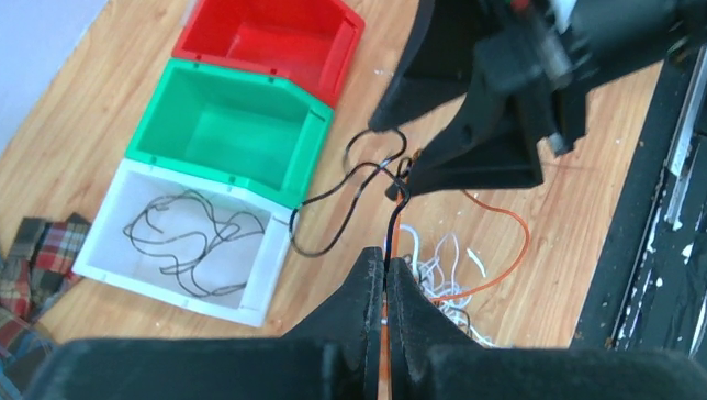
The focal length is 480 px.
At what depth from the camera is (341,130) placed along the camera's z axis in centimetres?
55.2

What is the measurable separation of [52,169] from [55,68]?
143 mm

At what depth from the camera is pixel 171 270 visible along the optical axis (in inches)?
20.80

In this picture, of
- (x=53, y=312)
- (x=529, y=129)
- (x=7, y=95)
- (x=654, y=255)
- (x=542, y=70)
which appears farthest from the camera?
(x=7, y=95)

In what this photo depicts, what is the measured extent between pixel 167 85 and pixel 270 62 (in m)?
0.134

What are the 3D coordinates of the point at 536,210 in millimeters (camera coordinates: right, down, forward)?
(191, 11, 483)

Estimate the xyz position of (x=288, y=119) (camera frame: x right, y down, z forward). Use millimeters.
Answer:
(-75, -94, 561)

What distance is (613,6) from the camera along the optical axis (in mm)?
163

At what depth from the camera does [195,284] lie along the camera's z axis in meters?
0.518

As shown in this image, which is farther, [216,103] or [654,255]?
[216,103]

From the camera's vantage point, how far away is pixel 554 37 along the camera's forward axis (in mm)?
147

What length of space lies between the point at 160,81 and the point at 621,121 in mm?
498

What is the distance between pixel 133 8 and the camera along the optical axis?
26.11 inches

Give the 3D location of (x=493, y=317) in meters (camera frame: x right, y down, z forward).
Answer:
(0.139, 0.116, 0.459)

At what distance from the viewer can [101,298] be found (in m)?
0.540

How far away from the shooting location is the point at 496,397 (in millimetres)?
31

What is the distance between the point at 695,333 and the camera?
41.8 cm

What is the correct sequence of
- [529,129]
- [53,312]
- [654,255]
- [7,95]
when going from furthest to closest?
[7,95]
[53,312]
[654,255]
[529,129]

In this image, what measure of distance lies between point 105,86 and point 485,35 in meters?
0.562

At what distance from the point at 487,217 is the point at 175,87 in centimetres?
36.5

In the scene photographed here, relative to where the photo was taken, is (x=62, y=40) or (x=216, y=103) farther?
(x=62, y=40)

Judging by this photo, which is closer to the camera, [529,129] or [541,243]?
[529,129]

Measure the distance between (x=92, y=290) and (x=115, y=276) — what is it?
0.114m
